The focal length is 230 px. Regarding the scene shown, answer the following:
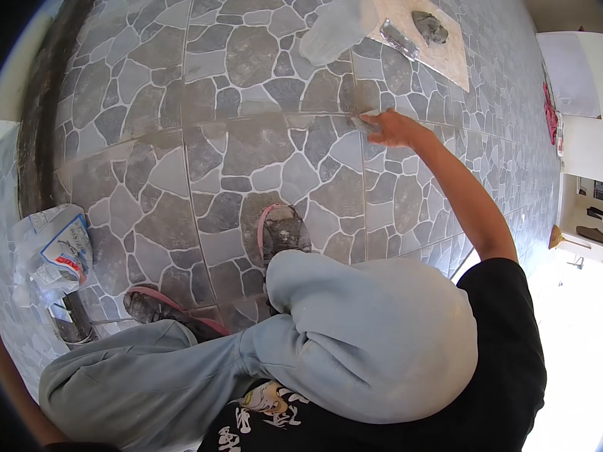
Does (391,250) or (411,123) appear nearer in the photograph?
(411,123)

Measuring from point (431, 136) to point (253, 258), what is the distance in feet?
1.455

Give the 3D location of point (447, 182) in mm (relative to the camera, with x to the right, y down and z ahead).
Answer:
(244, -74, 331)

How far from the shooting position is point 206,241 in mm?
473

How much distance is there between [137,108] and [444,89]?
2.903ft

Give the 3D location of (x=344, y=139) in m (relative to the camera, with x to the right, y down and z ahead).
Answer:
(0.098, -0.203, 0.517)

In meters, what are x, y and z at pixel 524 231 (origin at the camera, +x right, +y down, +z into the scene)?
(1.586, 0.036, 1.094)

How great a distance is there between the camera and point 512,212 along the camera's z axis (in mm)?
931

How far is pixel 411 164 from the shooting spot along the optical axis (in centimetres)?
59.5

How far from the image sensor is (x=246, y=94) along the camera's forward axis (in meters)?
0.425

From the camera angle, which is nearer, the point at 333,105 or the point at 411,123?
the point at 411,123

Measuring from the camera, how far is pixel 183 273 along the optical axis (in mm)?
471

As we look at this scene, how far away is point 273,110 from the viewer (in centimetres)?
45.0

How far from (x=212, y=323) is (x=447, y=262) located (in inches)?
32.33

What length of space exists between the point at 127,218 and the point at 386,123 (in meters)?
0.574

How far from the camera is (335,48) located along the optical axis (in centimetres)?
34.4

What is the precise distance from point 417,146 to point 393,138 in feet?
0.178

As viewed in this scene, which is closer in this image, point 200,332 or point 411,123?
point 411,123

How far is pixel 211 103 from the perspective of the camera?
406mm

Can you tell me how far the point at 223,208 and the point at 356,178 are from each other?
1.039 ft

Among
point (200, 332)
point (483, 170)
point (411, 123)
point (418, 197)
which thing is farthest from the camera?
point (483, 170)

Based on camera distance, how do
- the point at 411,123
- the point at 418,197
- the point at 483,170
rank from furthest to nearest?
the point at 483,170 → the point at 418,197 → the point at 411,123

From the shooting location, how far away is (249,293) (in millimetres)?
531
